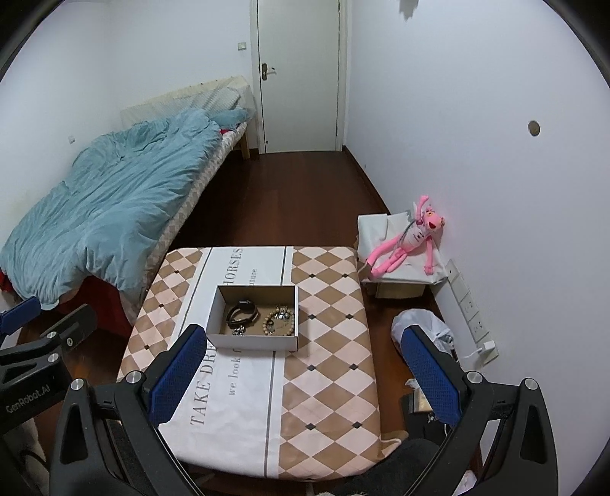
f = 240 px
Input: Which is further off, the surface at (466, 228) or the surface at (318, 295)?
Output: The surface at (466, 228), I'd say.
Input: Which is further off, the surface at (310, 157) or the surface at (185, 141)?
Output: The surface at (310, 157), I'd say.
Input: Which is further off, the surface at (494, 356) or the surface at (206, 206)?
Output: The surface at (206, 206), I'd say.
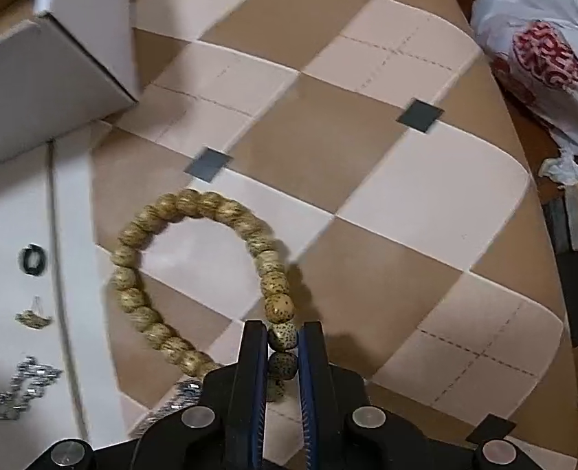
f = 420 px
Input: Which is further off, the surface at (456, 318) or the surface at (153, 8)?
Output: The surface at (153, 8), I'd say.
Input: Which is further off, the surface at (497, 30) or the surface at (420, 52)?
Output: The surface at (497, 30), I'd say.
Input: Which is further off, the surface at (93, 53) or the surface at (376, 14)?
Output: The surface at (376, 14), I'd say.
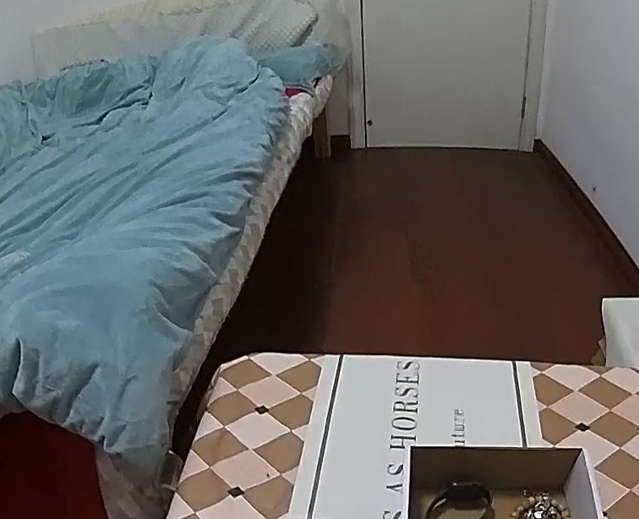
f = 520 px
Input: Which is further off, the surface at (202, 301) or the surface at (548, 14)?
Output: The surface at (548, 14), I'd say.
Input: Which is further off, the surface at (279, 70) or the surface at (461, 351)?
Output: The surface at (279, 70), I'd say.
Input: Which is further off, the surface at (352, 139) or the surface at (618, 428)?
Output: The surface at (352, 139), I'd say.
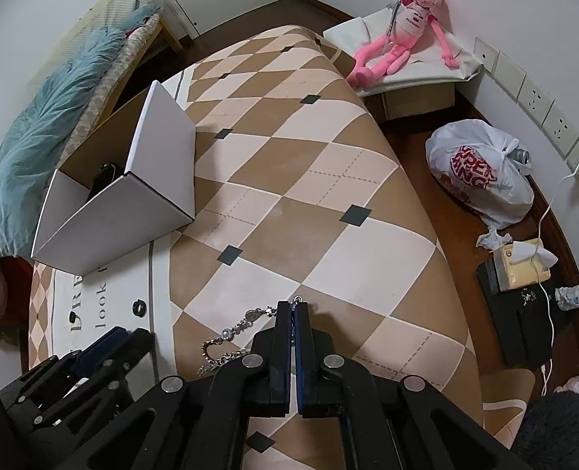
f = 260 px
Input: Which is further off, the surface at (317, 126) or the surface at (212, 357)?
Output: The surface at (317, 126), I'd say.
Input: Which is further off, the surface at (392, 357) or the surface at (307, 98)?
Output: The surface at (307, 98), I'd say.
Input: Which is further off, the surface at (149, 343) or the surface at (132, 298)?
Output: The surface at (132, 298), I'd say.
